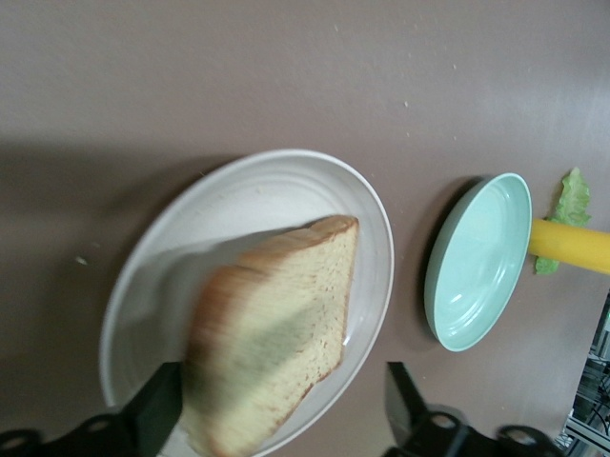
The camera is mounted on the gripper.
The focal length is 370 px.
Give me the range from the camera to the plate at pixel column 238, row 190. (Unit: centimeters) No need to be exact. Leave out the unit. 21
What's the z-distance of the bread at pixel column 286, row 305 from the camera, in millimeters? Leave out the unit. 190
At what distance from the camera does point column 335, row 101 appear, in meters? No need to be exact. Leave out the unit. 0.25
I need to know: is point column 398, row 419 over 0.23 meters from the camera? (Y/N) N
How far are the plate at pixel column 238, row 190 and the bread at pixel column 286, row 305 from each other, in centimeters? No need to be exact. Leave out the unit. 7
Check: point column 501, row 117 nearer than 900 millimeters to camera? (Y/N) Y
